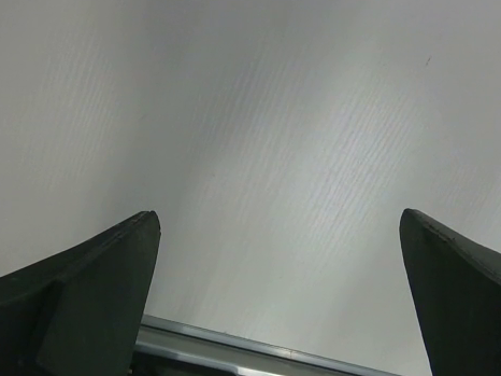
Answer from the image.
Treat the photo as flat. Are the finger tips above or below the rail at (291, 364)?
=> Above.
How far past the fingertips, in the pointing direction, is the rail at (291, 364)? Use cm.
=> 2.8 centimetres.
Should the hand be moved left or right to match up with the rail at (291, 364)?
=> Right.
